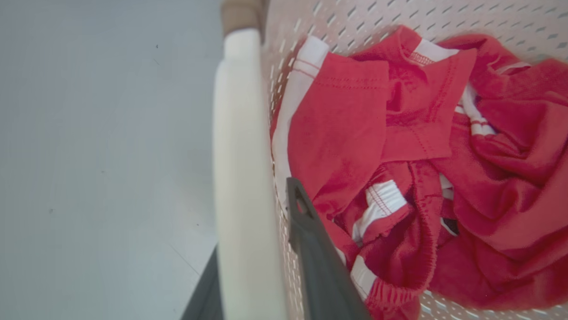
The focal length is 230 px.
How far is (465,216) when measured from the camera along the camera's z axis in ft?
0.51

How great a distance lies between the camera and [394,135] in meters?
0.14

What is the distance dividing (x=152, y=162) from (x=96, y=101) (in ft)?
0.20

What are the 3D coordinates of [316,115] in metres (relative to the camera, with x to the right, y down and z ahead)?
(0.018, -0.024, 0.125)

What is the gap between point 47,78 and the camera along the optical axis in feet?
0.52

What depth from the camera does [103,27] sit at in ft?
0.54

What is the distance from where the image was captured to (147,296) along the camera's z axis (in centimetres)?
16.2

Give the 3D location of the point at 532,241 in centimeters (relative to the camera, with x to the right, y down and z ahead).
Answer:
(15.6, 5.1, 13.7)

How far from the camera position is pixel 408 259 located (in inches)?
5.42

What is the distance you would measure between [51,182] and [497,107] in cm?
32.1

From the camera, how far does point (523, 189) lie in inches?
5.37

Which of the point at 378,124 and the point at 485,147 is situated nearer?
the point at 378,124

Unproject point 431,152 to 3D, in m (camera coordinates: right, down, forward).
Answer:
(0.092, -0.005, 0.145)

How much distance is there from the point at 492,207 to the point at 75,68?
301 mm

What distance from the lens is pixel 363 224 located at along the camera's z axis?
14.1 centimetres

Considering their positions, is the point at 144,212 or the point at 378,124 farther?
the point at 144,212

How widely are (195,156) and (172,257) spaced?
7.7cm

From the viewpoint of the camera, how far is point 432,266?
129 millimetres

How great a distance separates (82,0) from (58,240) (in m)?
0.18

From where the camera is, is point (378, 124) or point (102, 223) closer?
point (378, 124)

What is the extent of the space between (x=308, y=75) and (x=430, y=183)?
0.358 feet
